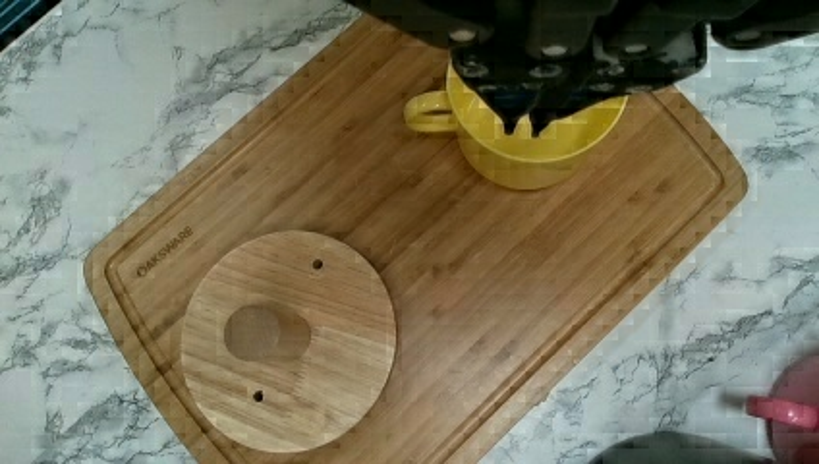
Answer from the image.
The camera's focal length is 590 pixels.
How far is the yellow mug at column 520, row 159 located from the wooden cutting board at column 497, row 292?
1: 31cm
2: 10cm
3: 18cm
2
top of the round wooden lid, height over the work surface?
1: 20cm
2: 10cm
2
